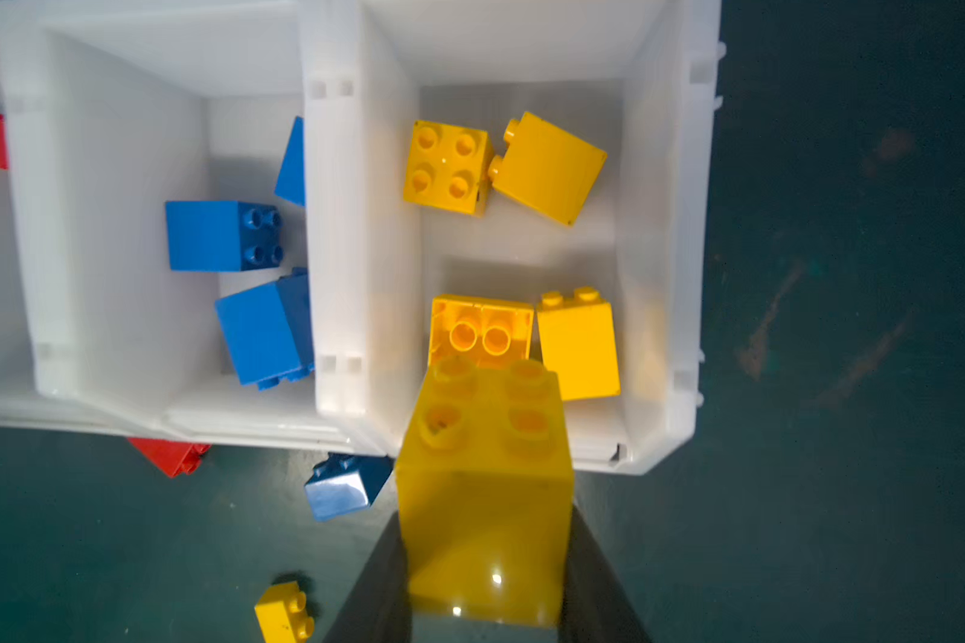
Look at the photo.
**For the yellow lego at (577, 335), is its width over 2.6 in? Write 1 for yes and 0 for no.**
0

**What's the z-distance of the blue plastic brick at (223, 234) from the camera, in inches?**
7.6 in

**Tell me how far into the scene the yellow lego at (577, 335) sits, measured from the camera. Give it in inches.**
7.0 in

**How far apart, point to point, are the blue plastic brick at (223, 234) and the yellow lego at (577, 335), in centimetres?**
17.0 cm

